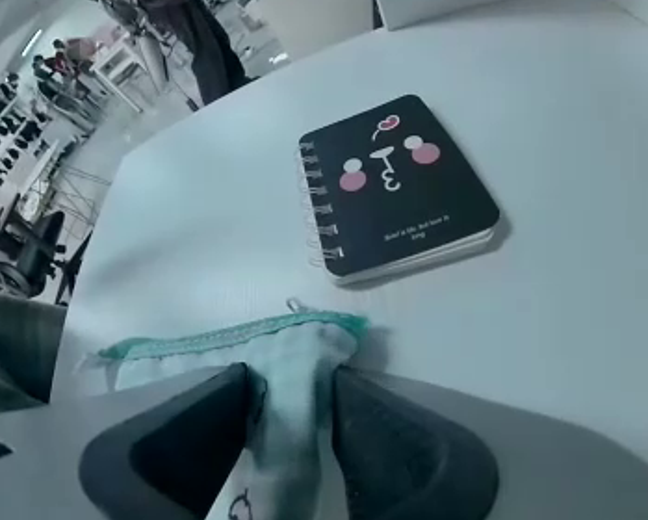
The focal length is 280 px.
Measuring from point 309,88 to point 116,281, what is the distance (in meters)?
0.234

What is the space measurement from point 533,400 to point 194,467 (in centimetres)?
11.5

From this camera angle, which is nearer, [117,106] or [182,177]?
[182,177]

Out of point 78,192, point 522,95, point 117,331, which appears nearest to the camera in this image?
point 522,95

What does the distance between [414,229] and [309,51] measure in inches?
44.72

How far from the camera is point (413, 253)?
118mm

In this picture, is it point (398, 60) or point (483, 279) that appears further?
point (398, 60)

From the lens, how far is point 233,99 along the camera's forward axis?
255 mm

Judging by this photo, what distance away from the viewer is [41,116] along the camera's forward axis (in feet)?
8.543

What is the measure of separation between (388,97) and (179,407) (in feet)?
0.660

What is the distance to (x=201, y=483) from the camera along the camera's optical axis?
7.0cm

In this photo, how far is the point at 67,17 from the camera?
7.032 ft

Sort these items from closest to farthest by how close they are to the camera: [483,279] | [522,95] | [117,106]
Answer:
[483,279]
[522,95]
[117,106]

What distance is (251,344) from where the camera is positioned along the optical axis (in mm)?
114

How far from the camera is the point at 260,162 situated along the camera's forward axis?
7.51 inches

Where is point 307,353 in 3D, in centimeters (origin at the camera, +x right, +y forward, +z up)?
(-0.6, 10.5, -3.6)

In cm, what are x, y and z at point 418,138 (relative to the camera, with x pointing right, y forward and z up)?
(5.2, 14.0, 6.4)

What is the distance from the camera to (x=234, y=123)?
230mm

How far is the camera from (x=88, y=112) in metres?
3.123

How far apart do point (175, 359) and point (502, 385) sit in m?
0.143

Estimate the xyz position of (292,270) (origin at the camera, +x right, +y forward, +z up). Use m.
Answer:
(-0.016, 0.145, -0.005)

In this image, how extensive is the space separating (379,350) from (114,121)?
458.4 centimetres

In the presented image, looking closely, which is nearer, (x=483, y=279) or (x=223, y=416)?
(x=223, y=416)
